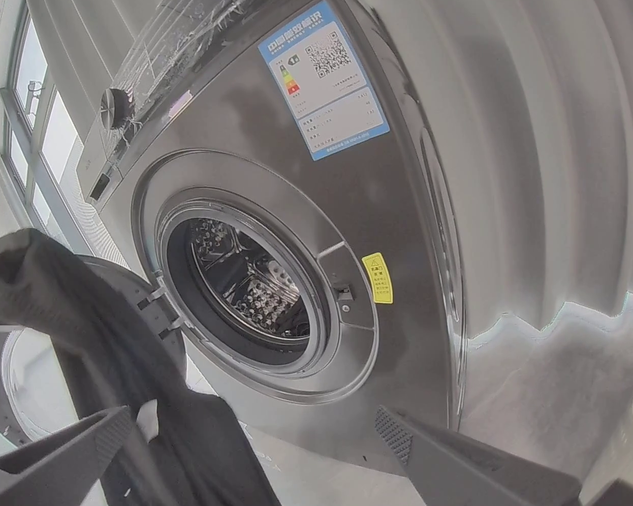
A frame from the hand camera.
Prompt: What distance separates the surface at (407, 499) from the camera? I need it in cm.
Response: ~38.2 cm

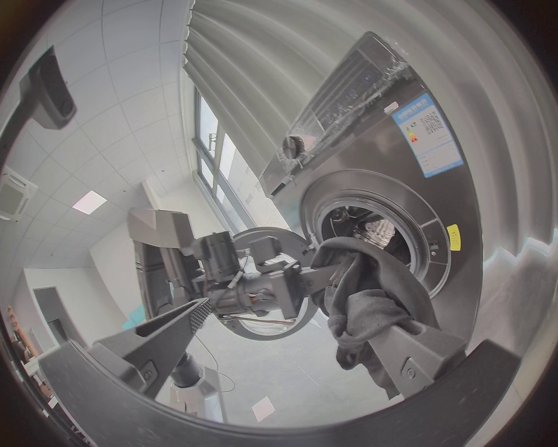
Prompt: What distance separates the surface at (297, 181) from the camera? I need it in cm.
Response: ~42.4 cm

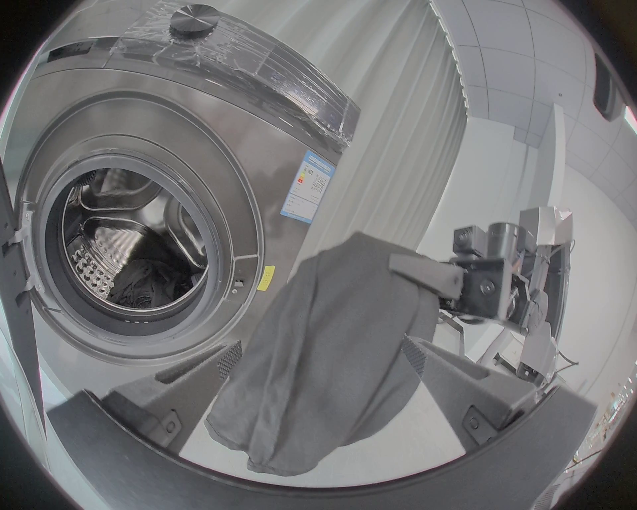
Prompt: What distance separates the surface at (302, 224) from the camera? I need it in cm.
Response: ~29.9 cm

